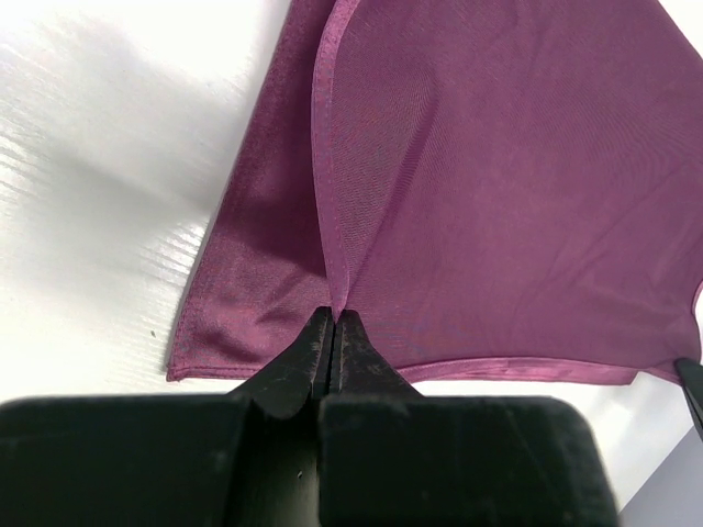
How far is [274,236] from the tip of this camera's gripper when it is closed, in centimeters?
5.7

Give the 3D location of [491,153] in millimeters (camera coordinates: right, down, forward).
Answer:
(73, -63, 230)

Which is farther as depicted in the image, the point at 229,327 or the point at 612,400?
the point at 612,400

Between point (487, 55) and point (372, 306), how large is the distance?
0.14 m

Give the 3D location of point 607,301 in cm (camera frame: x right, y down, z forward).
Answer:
(21.0, 2.6, 35.4)

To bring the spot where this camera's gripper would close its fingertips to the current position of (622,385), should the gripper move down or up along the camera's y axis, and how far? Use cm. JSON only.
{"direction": "down", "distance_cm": 10.3}

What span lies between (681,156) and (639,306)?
0.14 meters

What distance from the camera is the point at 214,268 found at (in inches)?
7.15

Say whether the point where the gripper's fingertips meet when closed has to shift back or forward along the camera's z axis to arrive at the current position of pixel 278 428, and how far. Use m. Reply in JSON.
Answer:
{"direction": "back", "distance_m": 0.106}

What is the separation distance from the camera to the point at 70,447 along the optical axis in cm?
3.1

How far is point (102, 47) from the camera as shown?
0.434 ft

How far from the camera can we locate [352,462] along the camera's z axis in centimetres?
3.0

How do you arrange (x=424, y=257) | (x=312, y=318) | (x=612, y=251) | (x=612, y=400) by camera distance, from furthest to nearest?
(x=612, y=400) → (x=612, y=251) → (x=424, y=257) → (x=312, y=318)

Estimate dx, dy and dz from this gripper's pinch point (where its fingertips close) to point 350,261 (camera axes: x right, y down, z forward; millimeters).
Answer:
(4, -20, 65)

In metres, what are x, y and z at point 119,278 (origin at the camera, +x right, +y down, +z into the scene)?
(-0.091, 0.003, 0.166)

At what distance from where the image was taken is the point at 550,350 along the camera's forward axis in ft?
1.13

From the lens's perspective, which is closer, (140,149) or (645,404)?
(140,149)

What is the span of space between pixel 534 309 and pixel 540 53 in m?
0.17

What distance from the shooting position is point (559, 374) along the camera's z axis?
0.37 m

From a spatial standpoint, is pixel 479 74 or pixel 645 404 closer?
pixel 479 74

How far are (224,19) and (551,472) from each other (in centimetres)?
16.2

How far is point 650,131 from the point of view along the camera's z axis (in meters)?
0.29

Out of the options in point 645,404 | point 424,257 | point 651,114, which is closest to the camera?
point 424,257

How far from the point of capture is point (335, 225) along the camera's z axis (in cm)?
20.0

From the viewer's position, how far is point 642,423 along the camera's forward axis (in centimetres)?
55.7

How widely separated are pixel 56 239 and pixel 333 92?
11.6 cm

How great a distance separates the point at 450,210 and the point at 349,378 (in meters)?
0.17
